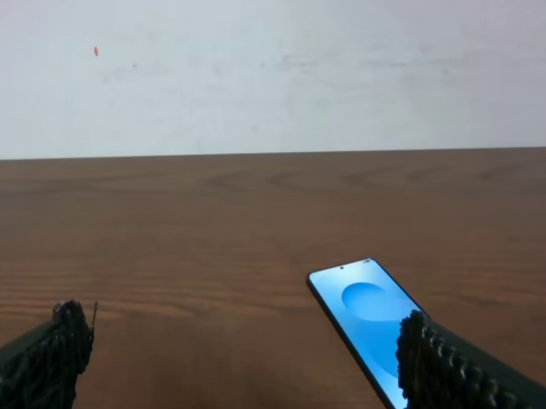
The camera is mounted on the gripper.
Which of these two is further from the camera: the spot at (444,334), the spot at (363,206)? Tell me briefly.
The spot at (363,206) sits farther back.
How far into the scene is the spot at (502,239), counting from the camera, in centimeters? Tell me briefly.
Roughly 42.4 cm from the viewpoint.
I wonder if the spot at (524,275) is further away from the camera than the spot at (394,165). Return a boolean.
false
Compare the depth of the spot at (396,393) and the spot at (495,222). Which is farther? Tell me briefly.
My answer is the spot at (495,222).
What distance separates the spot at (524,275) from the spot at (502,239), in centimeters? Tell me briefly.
They're about 6.1 cm apart.
